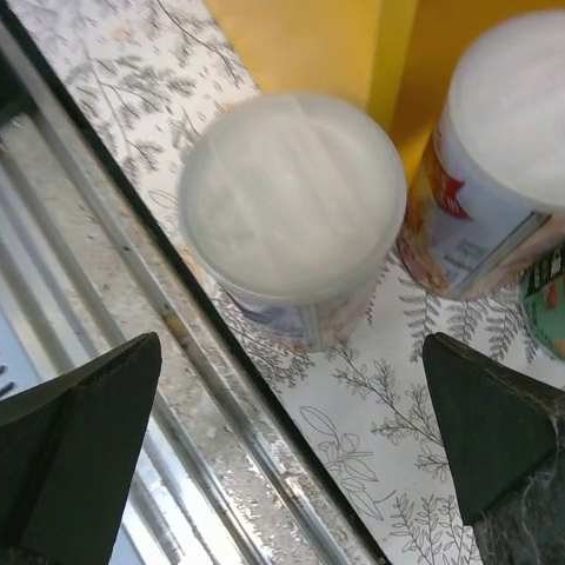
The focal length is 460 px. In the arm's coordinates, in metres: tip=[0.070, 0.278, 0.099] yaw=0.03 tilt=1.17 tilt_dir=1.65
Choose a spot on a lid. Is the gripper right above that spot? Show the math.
Lid: pixel (292, 185)
Spot straight below the gripper: (312, 374)
Gap right in the picture ≈ 0.003 m
Gap up in the picture ≈ 0.040 m
Picture right, in the arm's axes = (cos(yaw), sin(yaw)) = (cos(0.03), sin(0.03)) = (1.000, 0.030)
Picture up, in the arm's axes = (-sin(yaw), cos(yaw)) = (-0.030, 1.000)
Move = gap right × picture right + gap up × picture up = 0.003 × (1.000, 0.030) + 0.040 × (-0.030, 1.000) = (0.002, 0.040) m
New position = tip + move = (0.070, 0.278) + (0.002, 0.040) = (0.072, 0.318) m
Length of the move = √(0.002² + 0.040²) = 0.040 m
Lined up (within 0.02 m)? 0.040 ≥ 0.02, so no
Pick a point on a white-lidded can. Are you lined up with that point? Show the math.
White-lidded can: pixel (551, 134)
Spot straight below the gripper: (312, 374)
Gap right in the picture ≈ 0.077 m
Gap up in the picture ≈ 0.054 m
Picture right, in the arm's axes = (cos(yaw), sin(yaw)) = (cos(0.03), sin(0.03)) = (1.000, 0.030)
Picture up, in the arm's axes = (-sin(yaw), cos(yaw)) = (-0.030, 1.000)
Move = gap right × picture right + gap up × picture up = 0.077 × (1.000, 0.030) + 0.054 × (-0.030, 1.000) = (0.075, 0.056) m
New position = tip + move = (0.070, 0.278) + (0.075, 0.056) = (0.145, 0.334) m
Length of the move = √(0.075² + 0.056²) = 0.094 m
Lined up (within 0.02 m)? 0.094 ≥ 0.02, so no
